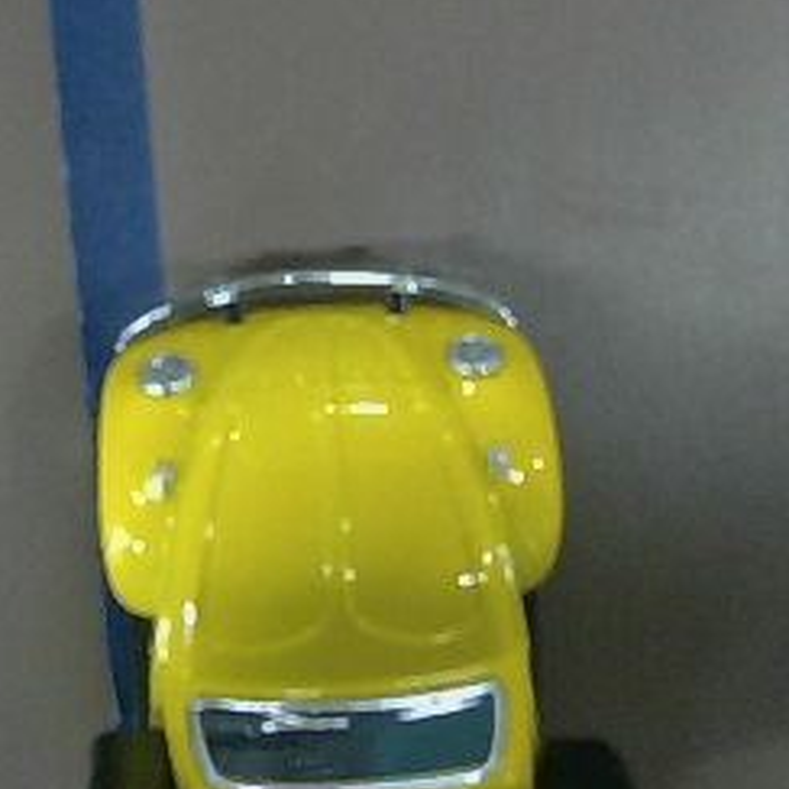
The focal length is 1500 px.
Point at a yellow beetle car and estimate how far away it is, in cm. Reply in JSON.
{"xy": [328, 438], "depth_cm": 14.9}
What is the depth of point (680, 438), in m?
0.173
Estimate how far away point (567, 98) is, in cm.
16.8
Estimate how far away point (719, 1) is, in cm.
16.7
